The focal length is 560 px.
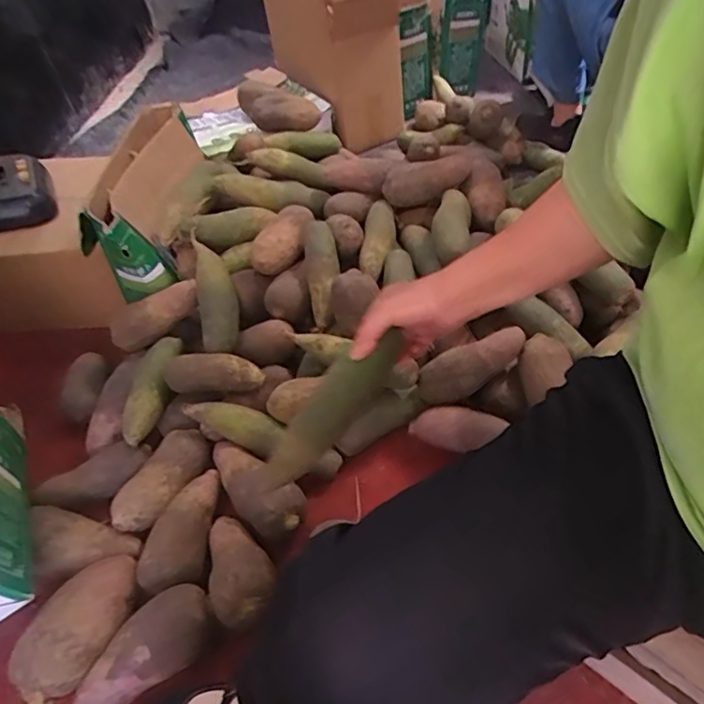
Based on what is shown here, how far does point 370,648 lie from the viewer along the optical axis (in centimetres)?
24.5

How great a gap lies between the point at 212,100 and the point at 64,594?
1273 mm

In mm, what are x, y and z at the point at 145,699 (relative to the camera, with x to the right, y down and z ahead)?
(-226, 381, 602)

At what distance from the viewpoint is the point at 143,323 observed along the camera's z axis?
0.911m

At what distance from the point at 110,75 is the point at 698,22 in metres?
2.039

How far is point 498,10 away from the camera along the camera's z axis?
68.69 inches

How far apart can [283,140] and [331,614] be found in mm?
1239

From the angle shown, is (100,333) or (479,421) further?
(100,333)

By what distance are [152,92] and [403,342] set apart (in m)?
1.927

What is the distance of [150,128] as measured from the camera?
3.700ft

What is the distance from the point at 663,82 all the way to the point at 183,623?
0.634 meters

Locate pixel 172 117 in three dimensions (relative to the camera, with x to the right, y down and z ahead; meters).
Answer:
(-0.346, -0.454, 1.150)

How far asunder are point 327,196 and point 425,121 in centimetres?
61.4

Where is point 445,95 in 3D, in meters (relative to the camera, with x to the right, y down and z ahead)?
(0.269, -0.731, 1.641)

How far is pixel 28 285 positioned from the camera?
106.1cm

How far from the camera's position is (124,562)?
0.684 meters

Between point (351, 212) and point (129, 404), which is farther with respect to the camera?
point (351, 212)

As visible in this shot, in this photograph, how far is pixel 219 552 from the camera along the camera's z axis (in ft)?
2.208

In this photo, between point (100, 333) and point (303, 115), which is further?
point (303, 115)

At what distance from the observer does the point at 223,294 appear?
0.908 metres

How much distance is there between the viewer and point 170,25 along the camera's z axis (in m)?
2.247

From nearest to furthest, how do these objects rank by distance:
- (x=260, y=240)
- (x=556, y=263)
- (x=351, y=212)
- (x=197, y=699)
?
(x=556, y=263) → (x=197, y=699) → (x=260, y=240) → (x=351, y=212)

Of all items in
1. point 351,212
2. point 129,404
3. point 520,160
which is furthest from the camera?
point 520,160
